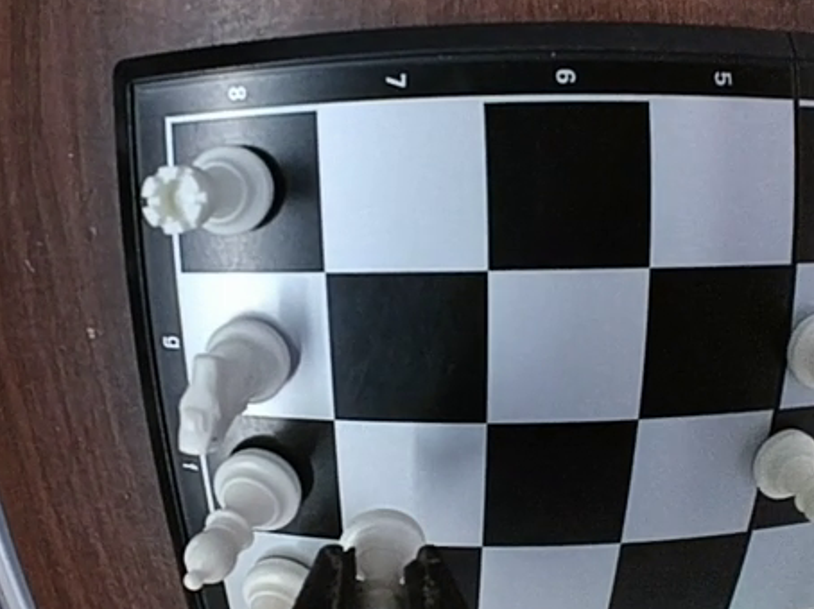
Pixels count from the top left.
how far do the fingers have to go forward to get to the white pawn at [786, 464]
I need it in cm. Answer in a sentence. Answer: The axial distance from the jaws to the white pawn at [786, 464] is 1.1cm.
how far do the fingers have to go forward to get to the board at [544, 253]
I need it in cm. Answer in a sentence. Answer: The axial distance from the jaws to the board at [544, 253] is 3.9cm.
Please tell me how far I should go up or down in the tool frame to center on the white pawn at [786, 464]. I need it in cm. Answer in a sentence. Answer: In the end effector's frame, the white pawn at [786, 464]'s up/down displacement from the approach line is 0.5cm up.
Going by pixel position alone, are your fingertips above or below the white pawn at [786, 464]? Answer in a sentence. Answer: In the image, the fingertips are below the white pawn at [786, 464].
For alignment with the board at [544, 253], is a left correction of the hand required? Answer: Nope.
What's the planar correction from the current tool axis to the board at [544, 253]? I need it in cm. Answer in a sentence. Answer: The alignment correction needed for the board at [544, 253] in the gripper frame is 3.1cm right and 4.1cm up.
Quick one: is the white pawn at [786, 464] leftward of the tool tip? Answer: Nope.
